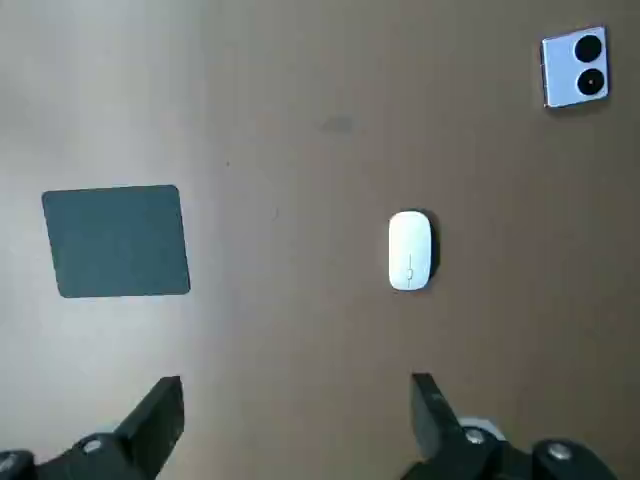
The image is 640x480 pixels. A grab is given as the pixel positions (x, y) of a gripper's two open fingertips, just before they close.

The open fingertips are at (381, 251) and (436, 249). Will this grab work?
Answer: Yes

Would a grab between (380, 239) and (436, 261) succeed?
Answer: Yes

